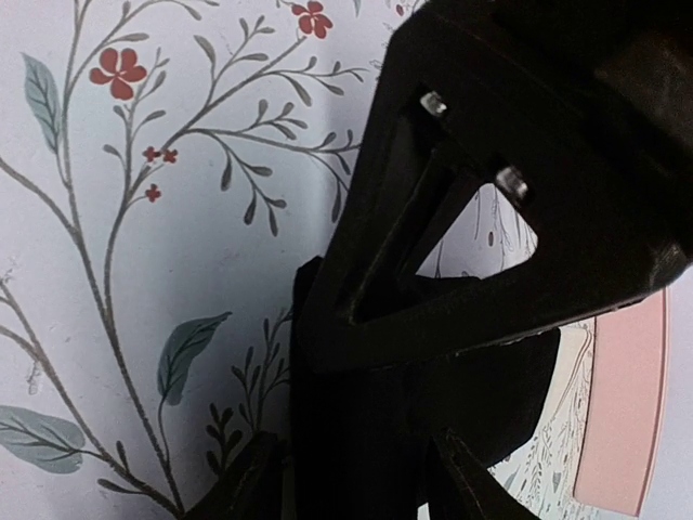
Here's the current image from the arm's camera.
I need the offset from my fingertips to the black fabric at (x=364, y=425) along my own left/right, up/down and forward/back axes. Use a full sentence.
To touch the black fabric at (x=364, y=425), the robot must shift its gripper 0.003 metres to the right, 0.012 metres up and 0.002 metres back.
